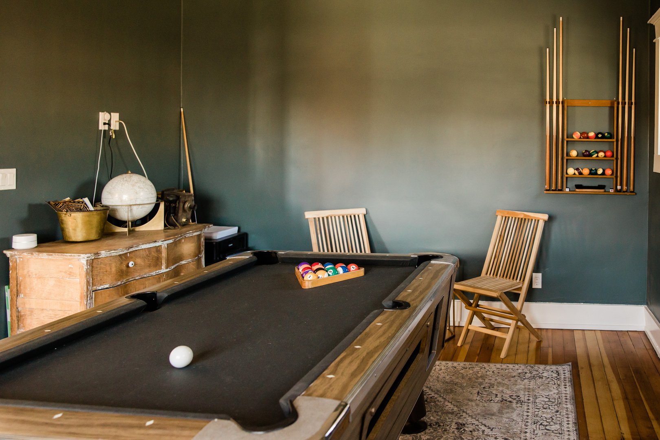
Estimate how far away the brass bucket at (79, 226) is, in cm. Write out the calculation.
Opposite edges: (57, 215), (109, 209)
Physical span ~ 27.9 cm
Apparent span = sqrt((109 - 57)**2 + (215 - 209)**2) = 52 px
Focal length ~ 550 px
Distance = focal length * physical span / apparent span = 550 * 27.9 / 52 = 295.1 cm
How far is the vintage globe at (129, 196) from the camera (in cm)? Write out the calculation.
Opposite edges: (101, 196), (156, 196)
Physical span ~ 32.7 cm
Apparent span = 156 - 101 = 55 px
Distance = focal length * physical span / apparent span = 550 * 32.7 / 55 = 327.0 cm
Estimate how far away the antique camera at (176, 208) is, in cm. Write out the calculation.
Opposite edges: (174, 188), (174, 227)
Physical span ~ 26.6 cm
Apparent span = 227 - 188 = 39 px
Distance = focal length * physical span / apparent span = 550 * 26.6 / 39 = 375.1 cm
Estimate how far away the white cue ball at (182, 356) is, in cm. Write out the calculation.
Opposite edges: (169, 357), (193, 357)
Physical span ~ 6.0 cm
Apparent span = 193 - 169 = 24 px
Distance = focal length * physical span / apparent span = 550 * 6.0 / 24 = 137.5 cm
